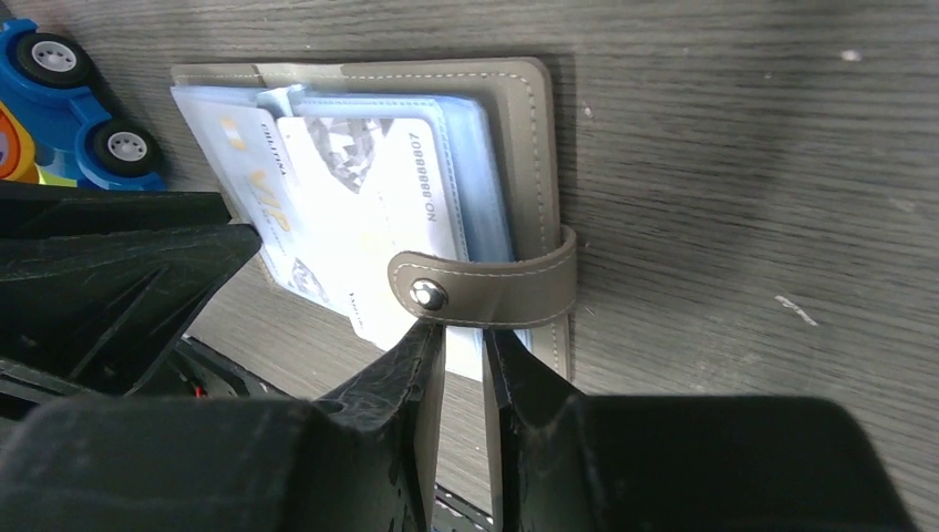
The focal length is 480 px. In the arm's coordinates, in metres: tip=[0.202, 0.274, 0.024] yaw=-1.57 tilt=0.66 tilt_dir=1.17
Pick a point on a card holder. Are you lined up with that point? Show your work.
Card holder: at (529, 287)
Where the gripper would land if it went straight down: (462, 322)
Gap right in the picture: about 0.026 m
Gap up in the picture: about 0.031 m
Picture right, in the arm's axes = (cos(yaw), sin(yaw)) = (cos(-1.57), sin(-1.57)) = (0.001, -1.000)
Picture up, in the arm's axes = (-sin(yaw), cos(yaw)) = (1.000, 0.001)
Move = gap right * picture right + gap up * picture up = 0.026 * (0.001, -1.000) + 0.031 * (1.000, 0.001) = (0.031, -0.026) m
Target = tip + move = (0.202, 0.274) + (0.031, -0.026) = (0.233, 0.248) m
Distance to move = sqrt(0.031^2 + (-0.026)^2) = 0.040 m
Lined up (within 0.02 m)? 0.040 >= 0.02, so no
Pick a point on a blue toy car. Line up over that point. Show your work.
Blue toy car: at (95, 152)
Where the gripper would land if it went straight down: (462, 322)
Gap right in the picture: about -0.193 m
Gap up in the picture: about 0.016 m
Picture right, in the arm's axes = (cos(yaw), sin(yaw)) = (cos(-1.57), sin(-1.57)) = (0.001, -1.000)
Picture up, in the arm's axes = (-sin(yaw), cos(yaw)) = (1.000, 0.001)
Move = gap right * picture right + gap up * picture up = -0.193 * (0.001, -1.000) + 0.016 * (1.000, 0.001) = (0.016, 0.193) m
Target = tip + move = (0.202, 0.274) + (0.016, 0.193) = (0.218, 0.467) m
Distance to move = sqrt(0.016^2 + 0.193^2) = 0.194 m
Lined up already (within 0.02 m)? 0.194 >= 0.02, so no
